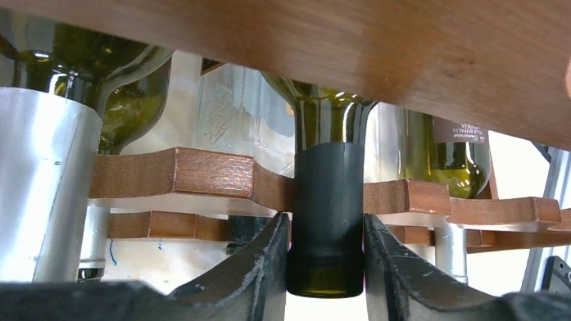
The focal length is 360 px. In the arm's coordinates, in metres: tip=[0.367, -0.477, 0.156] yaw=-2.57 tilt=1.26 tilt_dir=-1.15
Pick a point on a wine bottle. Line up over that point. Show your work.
Wine bottle: at (136, 102)
Spot straight below the gripper: (327, 222)
Gap right in the image ~ -0.087 m
Gap up in the image ~ 0.076 m
Image right, in the arm's axes = (cos(yaw), sin(yaw)) = (cos(-2.57), sin(-2.57)) = (-0.841, -0.541)
Image up, in the arm's axes = (-sin(yaw), cos(yaw)) = (0.541, -0.841)
Move = gap right * image right + gap up * image up = -0.087 * (-0.841, -0.541) + 0.076 * (0.541, -0.841) = (0.114, -0.017) m
Target = tip + move = (0.367, -0.477) + (0.114, -0.017) = (0.481, -0.494) m
Length of the move = sqrt(0.114**2 + (-0.017)**2) = 0.115 m
Lined up already (within 0.02 m)? 0.115 >= 0.02, so no
